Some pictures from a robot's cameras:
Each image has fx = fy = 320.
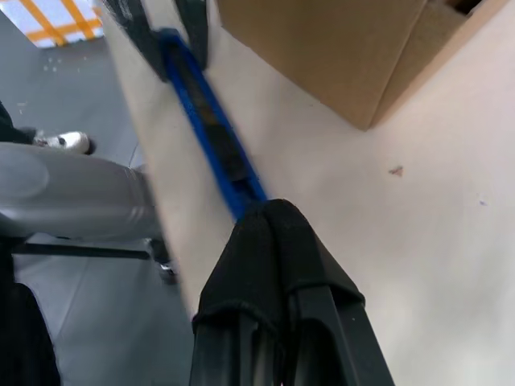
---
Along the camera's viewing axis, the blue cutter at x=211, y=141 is 14.2 cm out.
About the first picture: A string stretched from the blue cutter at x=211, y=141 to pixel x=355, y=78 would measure 6.5 cm.
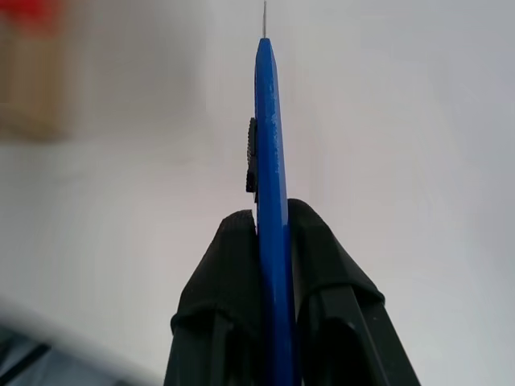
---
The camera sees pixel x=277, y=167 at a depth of 8.3 cm.
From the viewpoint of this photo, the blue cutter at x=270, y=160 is 8.4 cm away.
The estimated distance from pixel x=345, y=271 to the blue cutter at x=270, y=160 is 3.4 cm.
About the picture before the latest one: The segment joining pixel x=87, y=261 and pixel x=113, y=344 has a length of 24.3 cm.
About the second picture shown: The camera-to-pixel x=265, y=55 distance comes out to 10.6 cm.
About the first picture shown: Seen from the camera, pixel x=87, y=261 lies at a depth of 90.9 cm.
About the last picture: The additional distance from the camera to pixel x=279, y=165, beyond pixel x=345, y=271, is 2.0 cm.
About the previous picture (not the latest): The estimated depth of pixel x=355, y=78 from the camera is 12.5 cm.
